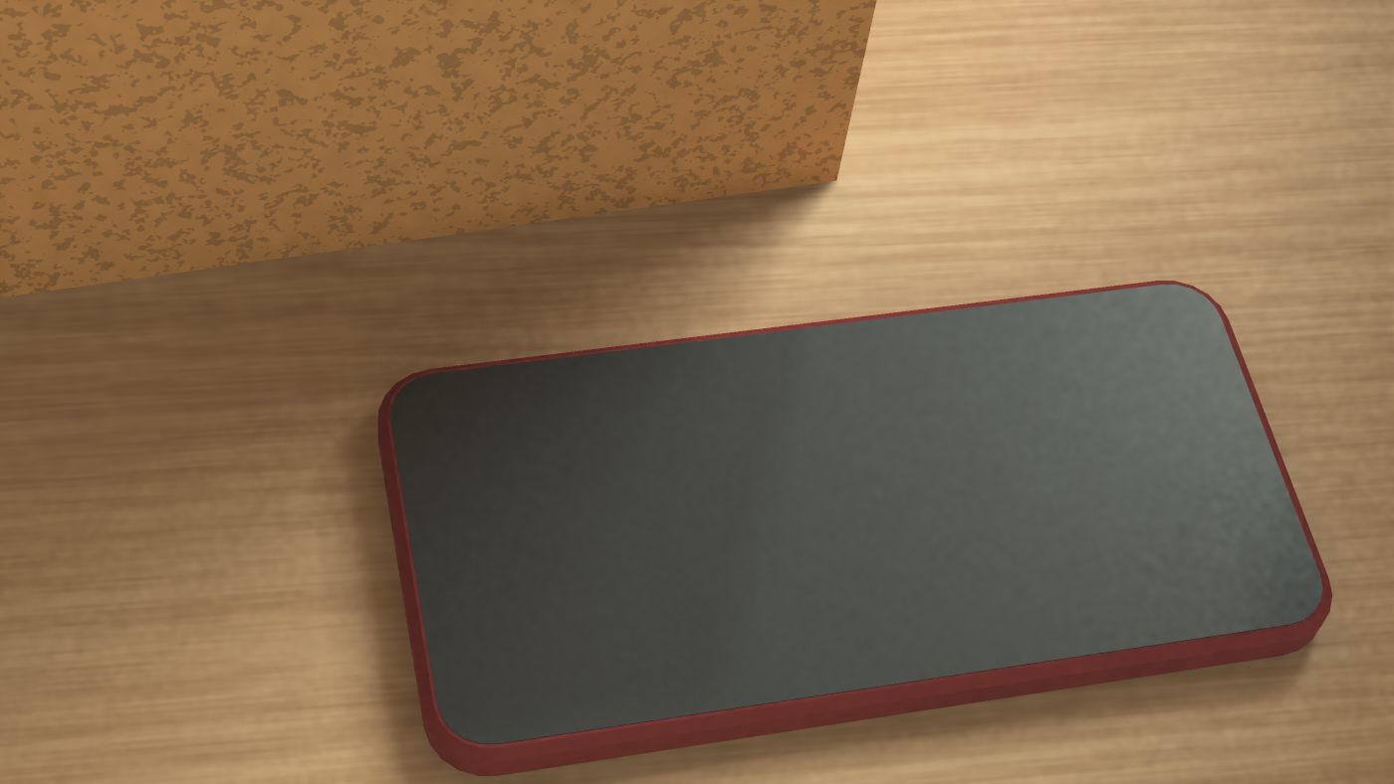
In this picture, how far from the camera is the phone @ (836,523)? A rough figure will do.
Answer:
Around 37 centimetres.
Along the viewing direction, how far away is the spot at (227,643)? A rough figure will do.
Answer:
Estimated at 36 centimetres.
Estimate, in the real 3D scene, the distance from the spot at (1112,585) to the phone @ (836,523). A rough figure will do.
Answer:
About 4 centimetres, straight-line.
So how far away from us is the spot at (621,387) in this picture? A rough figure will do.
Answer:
Estimated at 38 centimetres.
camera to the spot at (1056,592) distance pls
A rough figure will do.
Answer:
I'd say 37 centimetres.
